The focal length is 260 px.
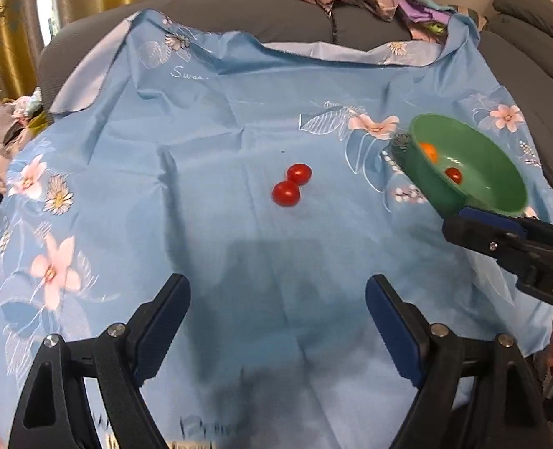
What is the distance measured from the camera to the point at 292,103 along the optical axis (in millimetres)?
413

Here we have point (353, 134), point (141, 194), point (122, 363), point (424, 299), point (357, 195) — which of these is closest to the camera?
point (122, 363)

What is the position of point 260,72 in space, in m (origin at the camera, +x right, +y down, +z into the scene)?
(-0.038, -0.341, 0.504)

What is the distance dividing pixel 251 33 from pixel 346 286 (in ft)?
1.813

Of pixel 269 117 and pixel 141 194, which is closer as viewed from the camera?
pixel 141 194

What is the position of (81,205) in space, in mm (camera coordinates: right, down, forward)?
(-245, -20, 252)

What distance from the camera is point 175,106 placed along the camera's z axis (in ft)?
1.211

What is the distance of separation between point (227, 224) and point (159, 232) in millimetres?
73

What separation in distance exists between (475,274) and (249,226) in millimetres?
274

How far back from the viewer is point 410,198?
269mm

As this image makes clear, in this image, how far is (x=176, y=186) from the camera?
28.8cm

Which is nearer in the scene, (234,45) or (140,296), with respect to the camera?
(140,296)

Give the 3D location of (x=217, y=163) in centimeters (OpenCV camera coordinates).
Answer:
(-7.6, -7.7, 31.5)

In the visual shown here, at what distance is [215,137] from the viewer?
0.308m

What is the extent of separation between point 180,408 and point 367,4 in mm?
878

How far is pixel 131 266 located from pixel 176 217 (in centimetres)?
7.0

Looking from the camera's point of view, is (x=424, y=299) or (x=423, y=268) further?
(x=423, y=268)

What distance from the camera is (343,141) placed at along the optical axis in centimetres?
35.1

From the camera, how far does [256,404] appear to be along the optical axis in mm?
144

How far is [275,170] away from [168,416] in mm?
293

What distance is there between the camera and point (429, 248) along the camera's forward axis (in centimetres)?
23.6

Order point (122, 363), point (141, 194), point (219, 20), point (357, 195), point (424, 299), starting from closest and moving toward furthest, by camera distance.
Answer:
point (122, 363), point (424, 299), point (141, 194), point (357, 195), point (219, 20)

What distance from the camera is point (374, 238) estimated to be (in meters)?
0.264
